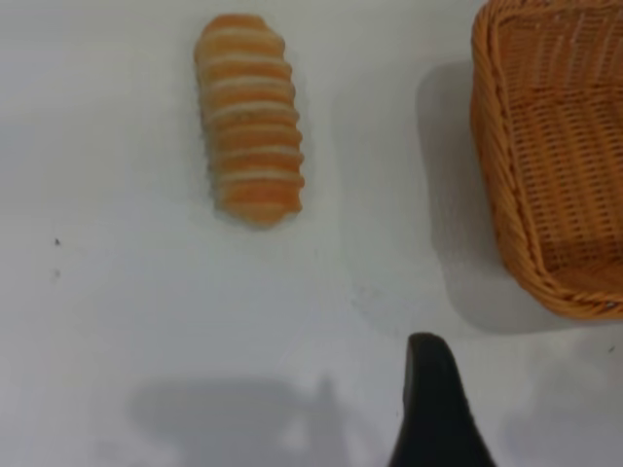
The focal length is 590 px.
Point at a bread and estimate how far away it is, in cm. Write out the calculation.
Position in the image: (251, 119)
Edges: (202, 127), (298, 113)
Size in the image = sqrt((298 - 202)**2 + (127 - 113)**2) = 97 px
Physical size ~ 5.8 cm
Depth = focal length * physical size / size in the image = 590 * 5.8 / 97 = 35.3 cm
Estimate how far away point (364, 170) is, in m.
0.40
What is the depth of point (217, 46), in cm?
34.6
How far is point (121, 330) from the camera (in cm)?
34.4
